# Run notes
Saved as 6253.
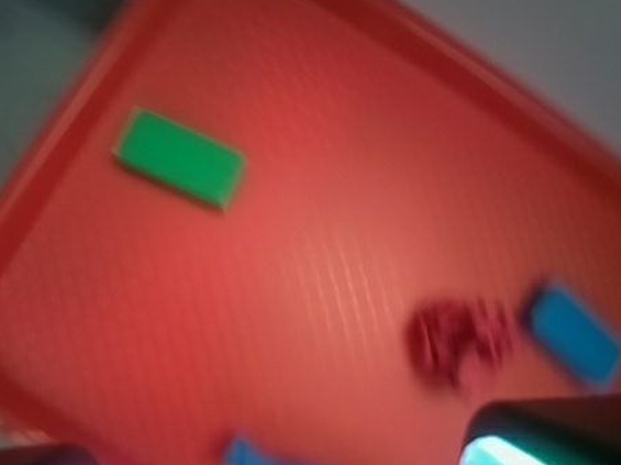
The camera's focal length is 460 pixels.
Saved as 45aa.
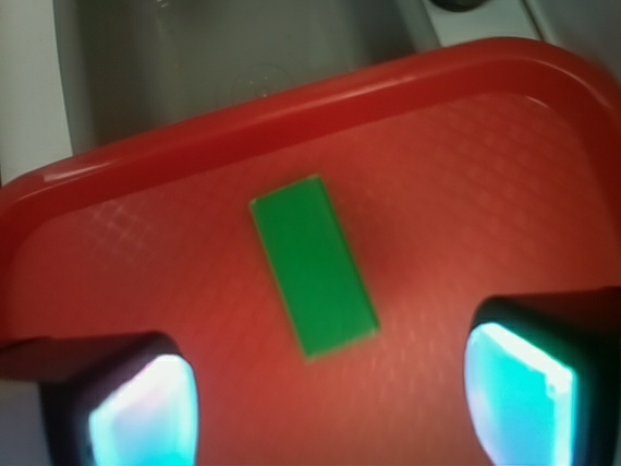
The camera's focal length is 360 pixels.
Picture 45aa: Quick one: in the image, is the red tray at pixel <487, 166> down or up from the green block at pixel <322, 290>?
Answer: Up.
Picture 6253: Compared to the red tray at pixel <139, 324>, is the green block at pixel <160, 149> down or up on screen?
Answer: Up.
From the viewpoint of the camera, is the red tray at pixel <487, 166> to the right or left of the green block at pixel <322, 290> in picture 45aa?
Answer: Right.
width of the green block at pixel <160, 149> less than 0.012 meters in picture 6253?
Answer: No.
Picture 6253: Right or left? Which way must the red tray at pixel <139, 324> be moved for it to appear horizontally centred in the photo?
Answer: Right.
